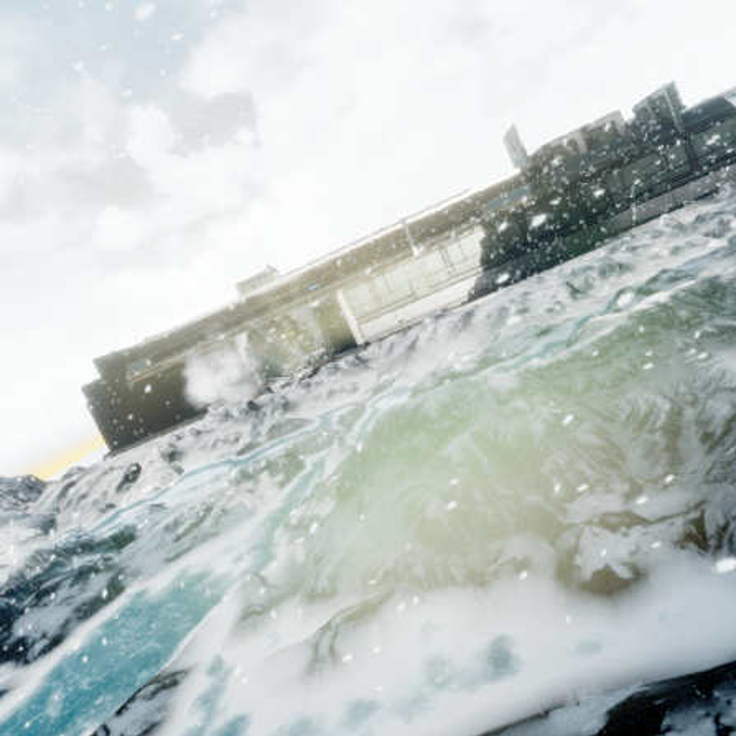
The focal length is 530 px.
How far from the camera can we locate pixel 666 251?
18.1m

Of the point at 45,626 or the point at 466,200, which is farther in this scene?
the point at 466,200

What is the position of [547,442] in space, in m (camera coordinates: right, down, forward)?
(2.44, 0.99, 7.23)

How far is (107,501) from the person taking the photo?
19.9m

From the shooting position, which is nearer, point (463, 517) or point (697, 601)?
point (697, 601)

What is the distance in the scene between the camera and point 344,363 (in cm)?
2164

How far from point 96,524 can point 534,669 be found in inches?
674

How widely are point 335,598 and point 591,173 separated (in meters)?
21.3

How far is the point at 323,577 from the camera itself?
7863 millimetres

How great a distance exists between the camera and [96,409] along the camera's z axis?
2669 cm

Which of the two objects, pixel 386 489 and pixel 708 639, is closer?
pixel 708 639

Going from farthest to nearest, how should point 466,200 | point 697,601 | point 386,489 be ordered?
point 466,200
point 386,489
point 697,601

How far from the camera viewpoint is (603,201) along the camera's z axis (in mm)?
22063

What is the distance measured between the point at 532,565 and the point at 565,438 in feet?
6.10

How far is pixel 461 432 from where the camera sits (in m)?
8.46

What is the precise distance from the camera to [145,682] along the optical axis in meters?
8.15

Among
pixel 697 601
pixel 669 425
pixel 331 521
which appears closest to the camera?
pixel 697 601

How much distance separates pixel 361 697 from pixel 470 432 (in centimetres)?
380

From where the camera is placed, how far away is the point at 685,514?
18.7ft

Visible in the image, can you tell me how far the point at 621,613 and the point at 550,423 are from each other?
2.74 meters

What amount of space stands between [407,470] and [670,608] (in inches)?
171

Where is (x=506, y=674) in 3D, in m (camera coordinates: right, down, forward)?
(1.38, 3.03, 5.40)

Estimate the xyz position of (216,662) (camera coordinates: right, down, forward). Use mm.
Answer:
(-2121, 4106, 7594)
